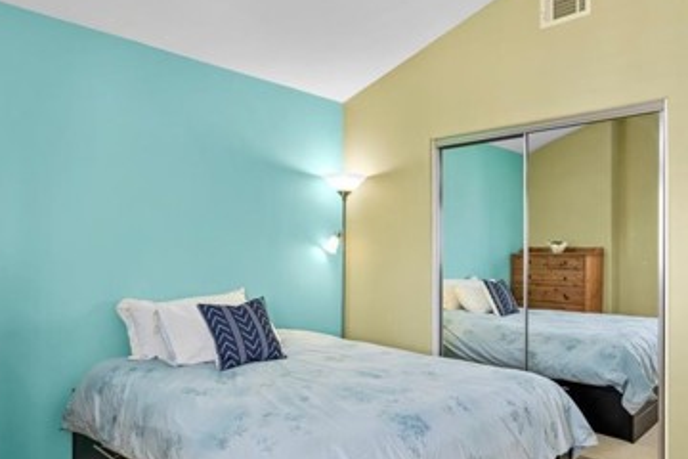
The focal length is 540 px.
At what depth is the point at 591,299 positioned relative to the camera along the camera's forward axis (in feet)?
11.0

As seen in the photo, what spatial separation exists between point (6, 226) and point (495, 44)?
314cm

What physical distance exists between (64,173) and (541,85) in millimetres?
2896

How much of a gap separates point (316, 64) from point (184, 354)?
2265 millimetres

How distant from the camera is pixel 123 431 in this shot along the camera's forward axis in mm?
2510

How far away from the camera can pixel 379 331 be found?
14.3 feet

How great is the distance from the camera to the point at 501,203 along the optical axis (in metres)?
3.65

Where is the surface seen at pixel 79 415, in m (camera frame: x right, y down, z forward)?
(-1.41, 1.00, 2.90)

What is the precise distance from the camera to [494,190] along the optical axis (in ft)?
12.2

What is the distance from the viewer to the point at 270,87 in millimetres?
4178

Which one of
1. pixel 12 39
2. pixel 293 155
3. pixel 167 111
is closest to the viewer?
pixel 12 39

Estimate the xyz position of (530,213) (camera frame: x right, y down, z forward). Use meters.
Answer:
(1.23, -0.10, 3.51)

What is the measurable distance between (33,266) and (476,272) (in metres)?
2.76

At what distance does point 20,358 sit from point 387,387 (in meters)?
2.03

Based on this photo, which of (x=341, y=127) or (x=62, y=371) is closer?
(x=62, y=371)

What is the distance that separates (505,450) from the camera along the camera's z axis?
2122mm

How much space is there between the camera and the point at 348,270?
463cm

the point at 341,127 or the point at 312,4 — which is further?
the point at 341,127

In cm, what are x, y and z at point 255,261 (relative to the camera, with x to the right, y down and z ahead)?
(-65, 24, 403)

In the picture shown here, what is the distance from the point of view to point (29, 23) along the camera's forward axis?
308 centimetres

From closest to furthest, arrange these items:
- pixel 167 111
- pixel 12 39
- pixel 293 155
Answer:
pixel 12 39 < pixel 167 111 < pixel 293 155

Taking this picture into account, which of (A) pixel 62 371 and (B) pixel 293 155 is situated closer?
(A) pixel 62 371

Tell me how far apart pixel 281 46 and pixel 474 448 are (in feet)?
9.34
